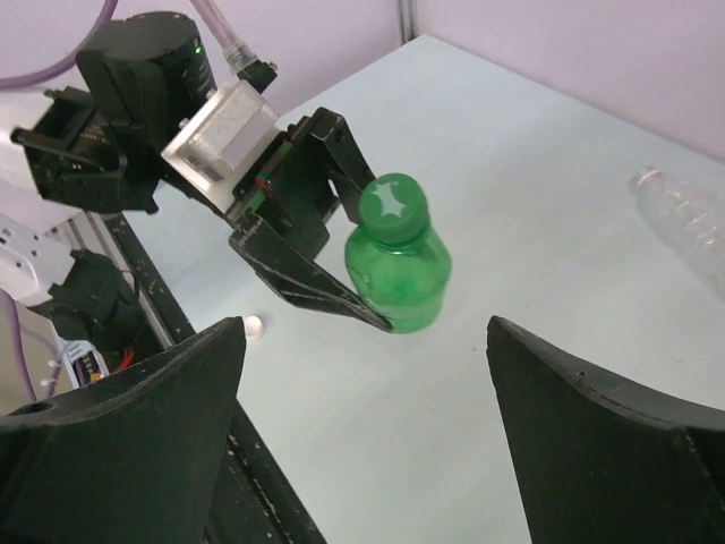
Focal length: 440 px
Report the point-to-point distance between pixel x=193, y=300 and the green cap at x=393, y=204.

0.503 m

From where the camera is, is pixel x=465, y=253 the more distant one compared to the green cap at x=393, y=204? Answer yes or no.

yes

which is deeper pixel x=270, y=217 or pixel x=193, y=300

pixel x=193, y=300

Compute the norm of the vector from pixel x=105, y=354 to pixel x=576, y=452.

0.612 m

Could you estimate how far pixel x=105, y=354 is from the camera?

0.563 m

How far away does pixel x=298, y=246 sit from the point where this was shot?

0.306 m

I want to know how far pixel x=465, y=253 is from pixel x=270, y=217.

0.366 m

